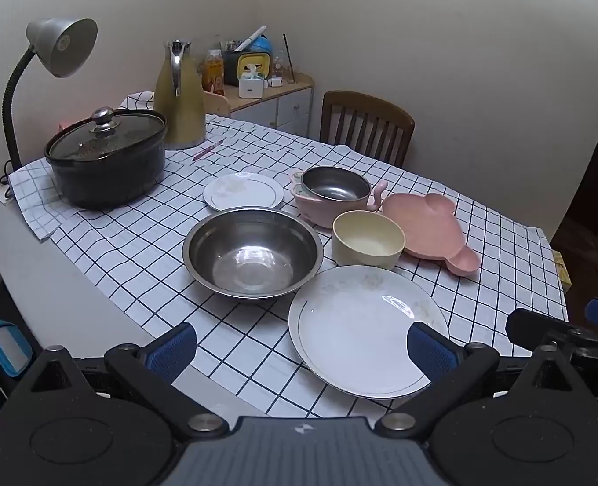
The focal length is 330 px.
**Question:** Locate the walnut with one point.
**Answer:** There isn't a walnut in this view.

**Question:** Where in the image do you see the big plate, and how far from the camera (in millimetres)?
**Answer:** (363, 332), 419 mm

